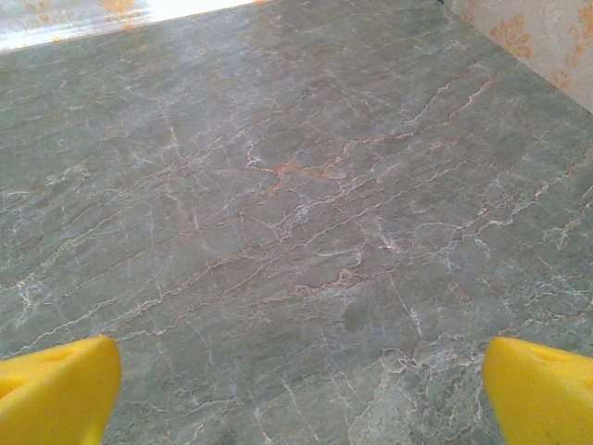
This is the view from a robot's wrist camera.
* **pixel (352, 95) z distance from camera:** 27.0 centimeters
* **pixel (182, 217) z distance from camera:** 20.7 centimeters
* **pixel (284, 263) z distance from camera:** 18.3 centimeters
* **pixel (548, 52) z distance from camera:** 31.0 centimeters
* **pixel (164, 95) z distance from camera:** 28.9 centimeters
